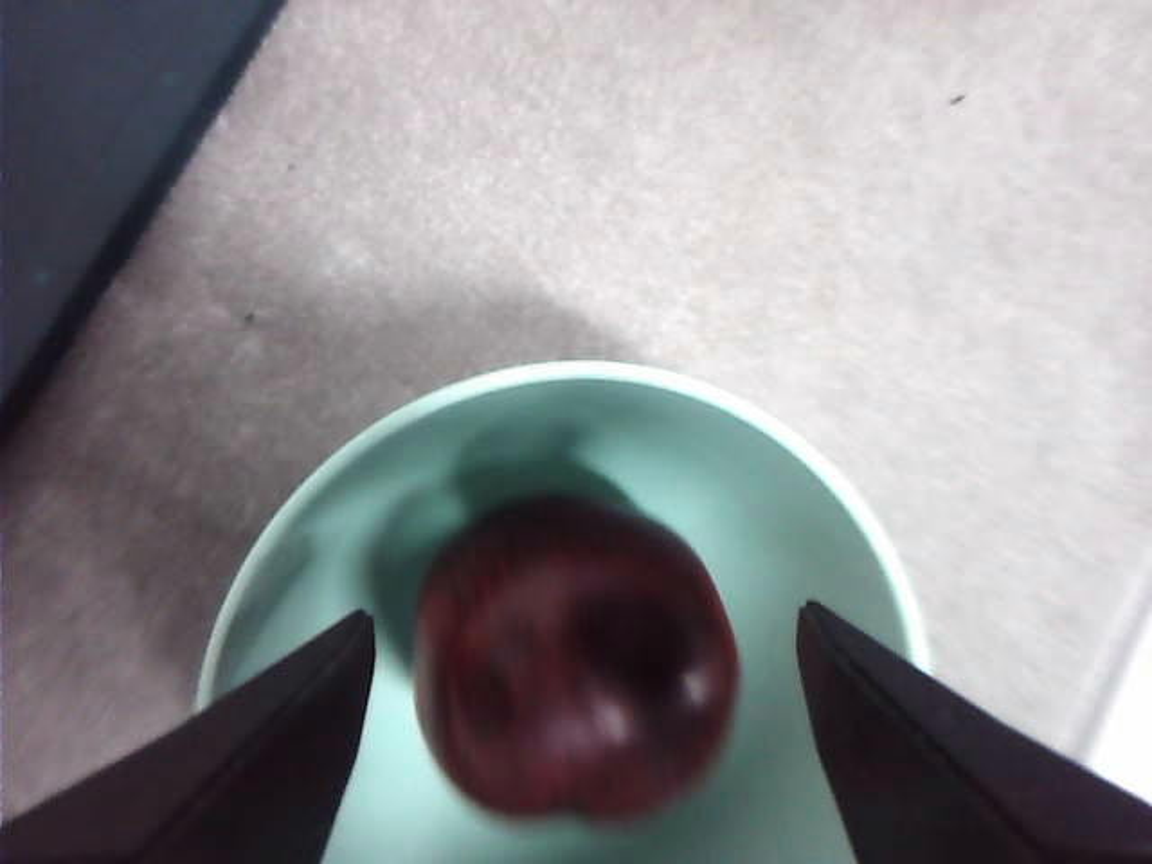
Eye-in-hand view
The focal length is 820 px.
Q: To pick up the red apple, how wide is it across? No need to be exact.
A: 6 cm
Q: Camera-to-red apple range? No need to be exact.
A: 13 cm
Q: How far is the bowl from where the picture was taken? No need to be exact.
A: 16 cm
